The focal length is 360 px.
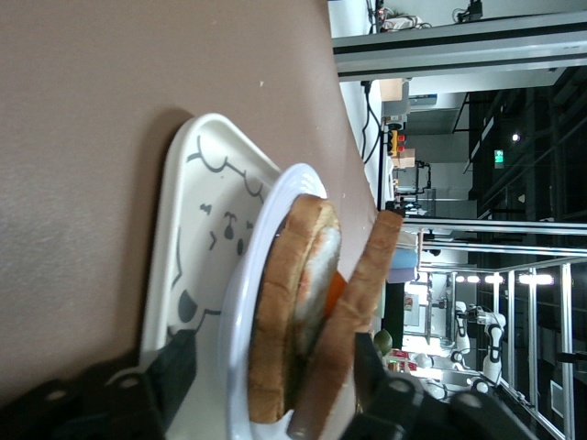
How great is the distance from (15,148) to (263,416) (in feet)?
0.454

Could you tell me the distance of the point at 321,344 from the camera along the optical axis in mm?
167

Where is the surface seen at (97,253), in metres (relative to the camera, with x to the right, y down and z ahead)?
(-0.070, 0.010, 0.125)

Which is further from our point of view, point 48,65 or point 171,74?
point 171,74

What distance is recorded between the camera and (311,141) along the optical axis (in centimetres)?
40.3

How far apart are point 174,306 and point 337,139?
0.438 meters

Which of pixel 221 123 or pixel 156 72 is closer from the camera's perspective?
pixel 156 72

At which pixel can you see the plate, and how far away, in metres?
[259,230], 0.163 metres

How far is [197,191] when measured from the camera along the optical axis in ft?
0.590

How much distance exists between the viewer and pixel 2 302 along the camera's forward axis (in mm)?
95

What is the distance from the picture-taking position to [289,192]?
0.630ft

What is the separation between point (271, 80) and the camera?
27.9cm

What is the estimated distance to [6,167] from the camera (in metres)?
0.095

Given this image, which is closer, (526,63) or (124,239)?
(124,239)

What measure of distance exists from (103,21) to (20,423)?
0.417ft

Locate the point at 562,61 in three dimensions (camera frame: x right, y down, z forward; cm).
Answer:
(28.2, -17.2, 37.4)

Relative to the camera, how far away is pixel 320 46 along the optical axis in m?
0.416

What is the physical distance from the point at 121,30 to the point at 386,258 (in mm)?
164
